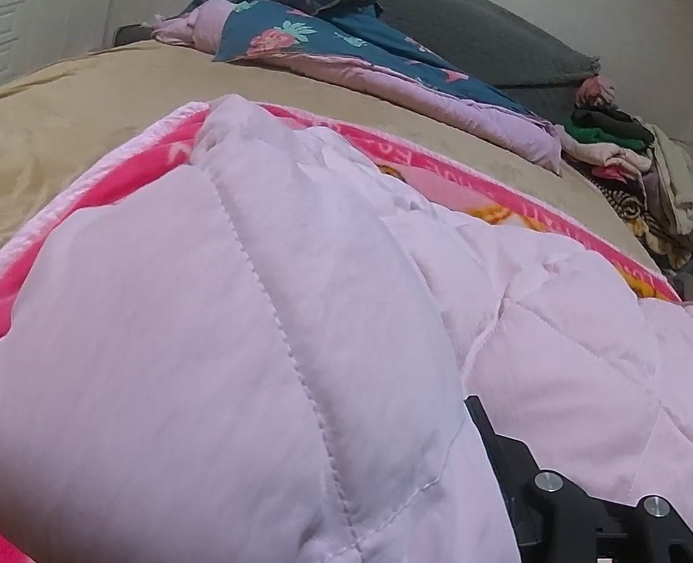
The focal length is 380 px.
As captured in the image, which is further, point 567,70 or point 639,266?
point 567,70

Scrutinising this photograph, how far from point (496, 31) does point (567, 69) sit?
44.0 centimetres

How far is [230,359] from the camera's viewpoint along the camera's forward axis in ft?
0.210

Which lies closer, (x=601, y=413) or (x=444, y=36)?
(x=601, y=413)

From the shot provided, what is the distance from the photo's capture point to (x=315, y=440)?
62mm

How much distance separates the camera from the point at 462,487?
0.063 m

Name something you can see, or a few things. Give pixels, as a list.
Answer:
- bed [19,130]

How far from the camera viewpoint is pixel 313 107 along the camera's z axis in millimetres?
782

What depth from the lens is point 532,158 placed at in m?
1.127

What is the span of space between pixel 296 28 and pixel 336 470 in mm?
1284

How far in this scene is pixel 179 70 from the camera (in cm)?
83.3

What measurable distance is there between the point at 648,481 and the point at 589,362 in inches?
2.06

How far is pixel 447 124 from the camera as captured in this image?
1.098 m

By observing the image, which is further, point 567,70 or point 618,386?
point 567,70

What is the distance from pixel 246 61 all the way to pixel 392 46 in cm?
50.7

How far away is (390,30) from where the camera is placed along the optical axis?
1.208 metres

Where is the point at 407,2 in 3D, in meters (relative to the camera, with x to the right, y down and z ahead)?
(0.258, -1.416, 1.507)

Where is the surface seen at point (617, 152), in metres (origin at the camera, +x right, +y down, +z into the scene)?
(1.204, -0.629, 1.328)
